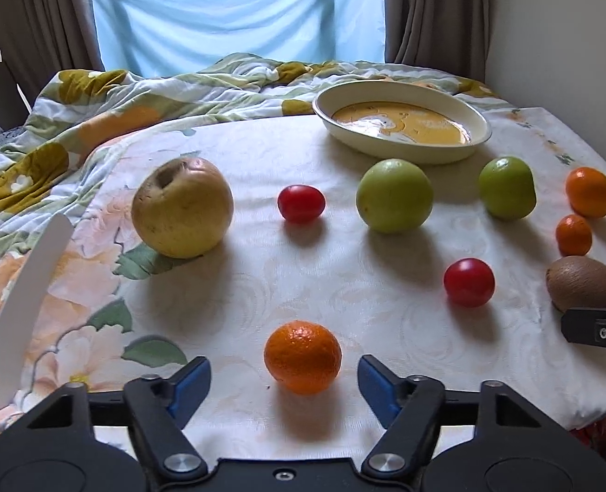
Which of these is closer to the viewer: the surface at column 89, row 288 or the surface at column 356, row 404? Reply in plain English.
The nearer one is the surface at column 356, row 404.
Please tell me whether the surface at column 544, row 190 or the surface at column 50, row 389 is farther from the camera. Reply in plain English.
Probably the surface at column 544, row 190.
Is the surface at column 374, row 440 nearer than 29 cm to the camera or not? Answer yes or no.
yes
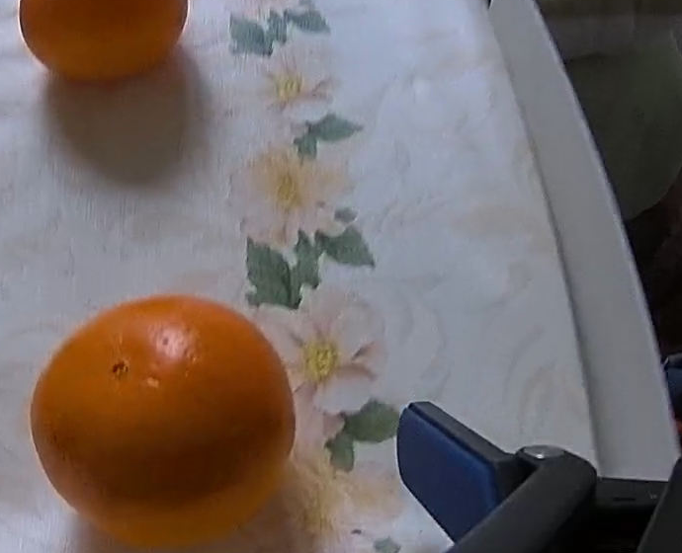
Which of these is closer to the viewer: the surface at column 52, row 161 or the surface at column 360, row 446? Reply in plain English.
The nearer one is the surface at column 360, row 446.
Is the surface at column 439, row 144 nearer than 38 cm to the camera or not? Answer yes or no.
yes
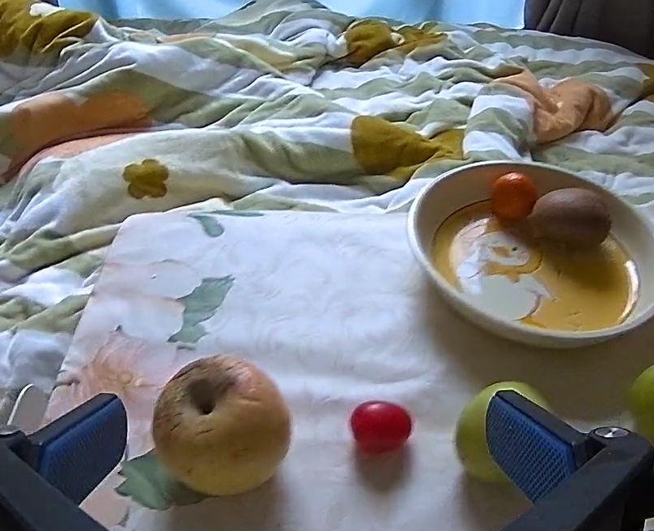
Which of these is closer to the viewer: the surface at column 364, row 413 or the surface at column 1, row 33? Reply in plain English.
The nearer one is the surface at column 364, row 413.
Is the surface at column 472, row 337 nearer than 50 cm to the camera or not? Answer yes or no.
yes
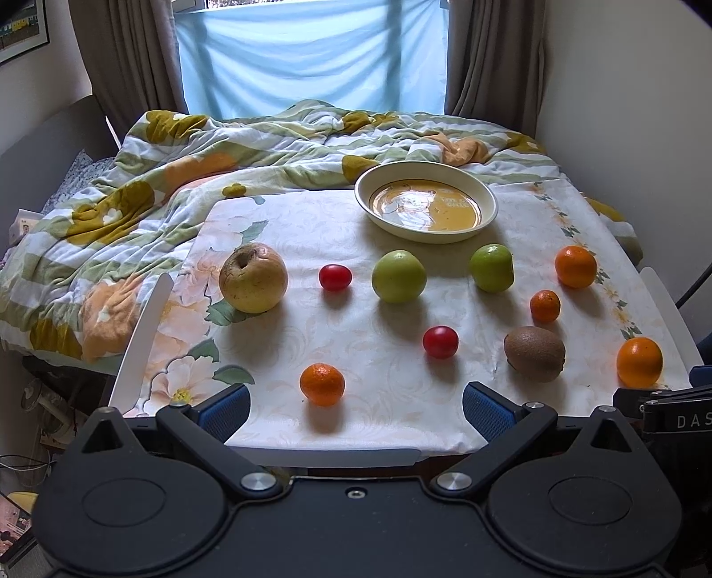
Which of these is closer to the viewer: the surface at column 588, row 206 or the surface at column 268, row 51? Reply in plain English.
The nearer one is the surface at column 588, row 206.
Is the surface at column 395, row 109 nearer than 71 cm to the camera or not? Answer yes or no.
no
